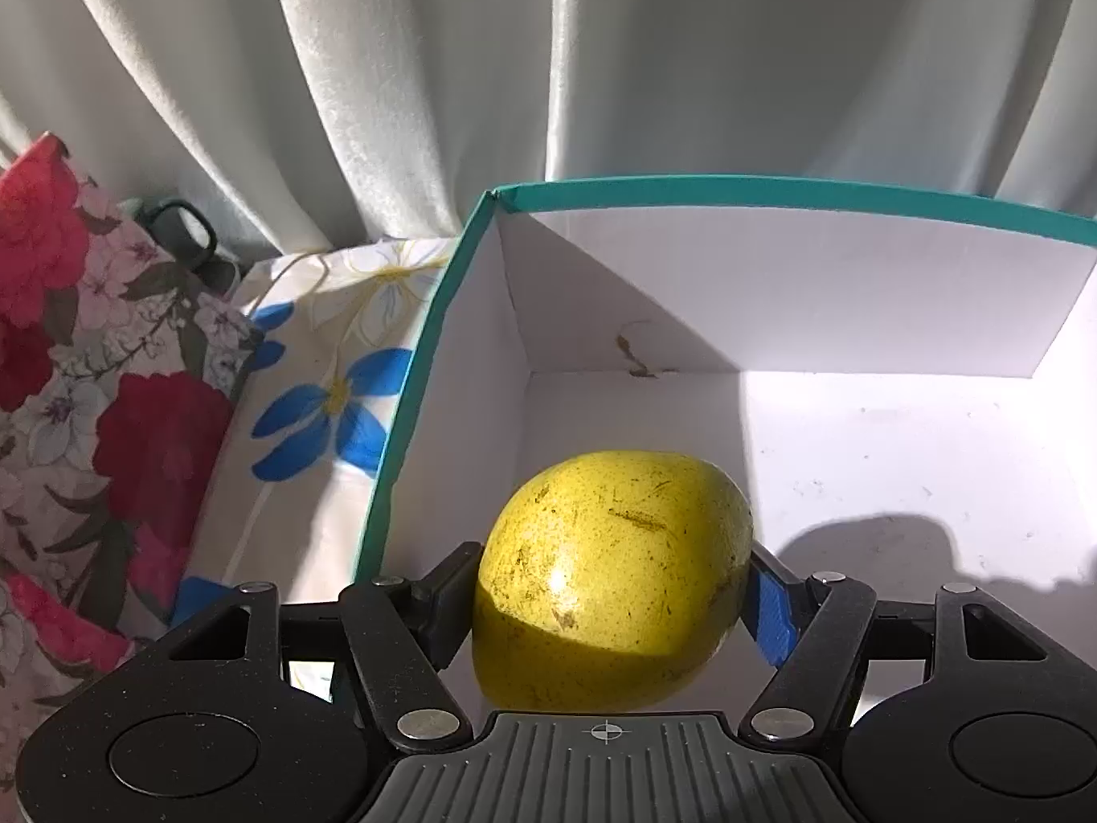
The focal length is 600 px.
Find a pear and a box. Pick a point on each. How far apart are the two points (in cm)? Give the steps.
Pear: at (616, 578), depth ≈ 10.3 cm
Box: at (411, 389), depth ≈ 15.8 cm
Offset across the image ≈ 6.5 cm
Depth offset = 15.8 - 10.3 = 5.5 cm
Straight-line distance = √(offset across the image² + depth offset²) = √(6.5² + 5.5²) = 8.5 cm
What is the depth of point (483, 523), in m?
0.217
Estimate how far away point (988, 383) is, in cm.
27.6
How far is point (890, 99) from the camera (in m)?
0.323
